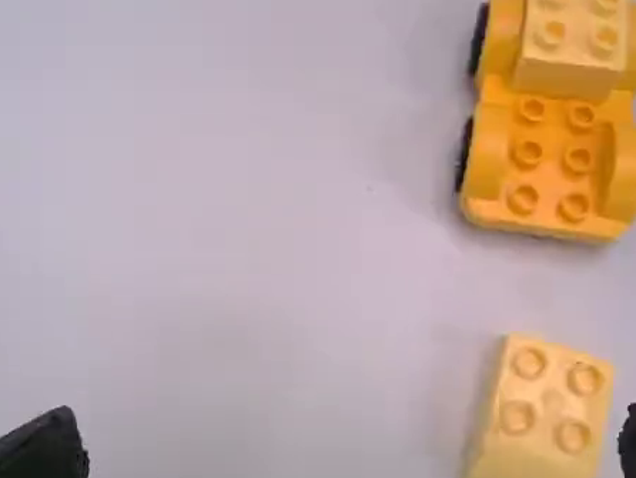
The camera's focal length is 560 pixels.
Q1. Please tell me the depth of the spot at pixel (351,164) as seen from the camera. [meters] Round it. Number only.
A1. 0.21

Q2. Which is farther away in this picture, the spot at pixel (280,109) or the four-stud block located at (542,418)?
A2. spot at pixel (280,109)

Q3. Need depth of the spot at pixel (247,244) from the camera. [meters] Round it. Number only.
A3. 0.20

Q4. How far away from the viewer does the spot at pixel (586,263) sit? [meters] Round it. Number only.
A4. 0.19

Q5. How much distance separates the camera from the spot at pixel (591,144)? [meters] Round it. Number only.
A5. 0.17

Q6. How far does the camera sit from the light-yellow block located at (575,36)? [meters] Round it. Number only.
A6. 0.17

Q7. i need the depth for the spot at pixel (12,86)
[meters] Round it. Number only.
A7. 0.23

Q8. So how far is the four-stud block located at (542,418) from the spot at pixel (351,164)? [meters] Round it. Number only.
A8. 0.11

